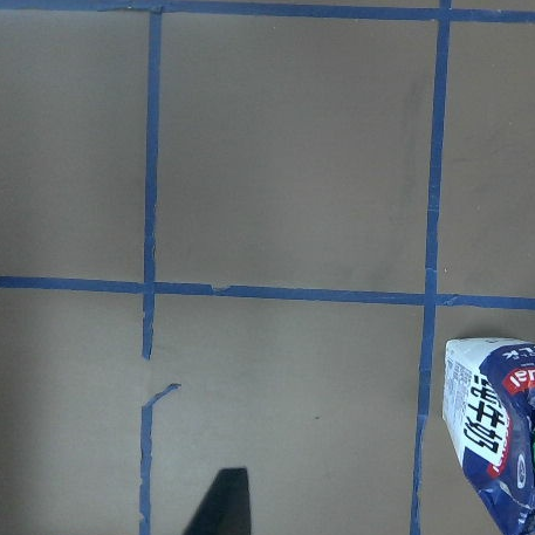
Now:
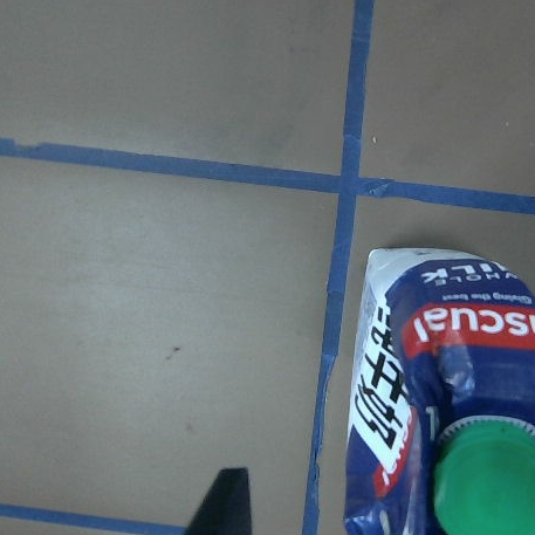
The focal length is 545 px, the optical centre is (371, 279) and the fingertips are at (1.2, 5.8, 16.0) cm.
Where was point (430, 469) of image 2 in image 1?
[531, 445]
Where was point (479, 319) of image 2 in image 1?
out of view
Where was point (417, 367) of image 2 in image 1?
[517, 398]
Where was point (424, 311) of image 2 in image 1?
[514, 372]
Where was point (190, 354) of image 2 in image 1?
[327, 419]
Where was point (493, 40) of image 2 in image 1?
[516, 205]
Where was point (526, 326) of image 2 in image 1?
out of view
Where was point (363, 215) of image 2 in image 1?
[441, 319]
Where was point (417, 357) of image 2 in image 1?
[516, 394]
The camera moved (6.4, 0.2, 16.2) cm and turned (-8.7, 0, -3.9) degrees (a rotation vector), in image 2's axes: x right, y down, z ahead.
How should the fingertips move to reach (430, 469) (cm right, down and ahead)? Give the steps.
Same point in image 1: (531, 445)
Lens distortion: small
Without the rotation = (531, 445) rotated by (8.7, 0, 3.9) degrees = (517, 368)
Disparity in y = 368 - 469 = -101 px
Pixels from centre = 368 - 279 = 89 px
Depth = (focal length * move down - pixels from centre * move ahead) / disparity = (545 * 0.2 - 89 * 16.2) / (-101) = (109 - 1441.8) / (-101) = -1332.8 / (-101) = 13.2 cm
Right of the camera = (x - centre x) * depth / focal length = (430 - 371) * 13.2 / 545 = 1.4 cm
Down from the camera = (y - centre y) * depth / focal length = (469 - 279) * 13.2 / 545 = 4.6 cm
Offset = (right, down, depth) - fingertips = (1.4, 4.6, 13.2) - (1.2, 5.8, 16.0) = (0.2, -1.2, -2.8) cm
If I closed now, would that point be between the fingertips? maybe
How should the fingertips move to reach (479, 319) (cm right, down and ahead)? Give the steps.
Same point in image 1: out of view, so can't triangulate
Depth ≈ 15.1 cm
Right of the camera = (x - centre x) * depth / focal length = (479 - 371) * 15.1 / 545 = 3.0 cm
Down from the camera = (y - centre y) * depth / focal length = (319 - 279) * 15.1 / 545 = 1.1 cm
Offset = (right, down, depth) - fingertips = (3.0, 1.1, 15.1) - (1.2, 5.8, 16.0) = (1.8, -4.7, -0.9) cm
If I closed now, would that point be between the fingertips? no
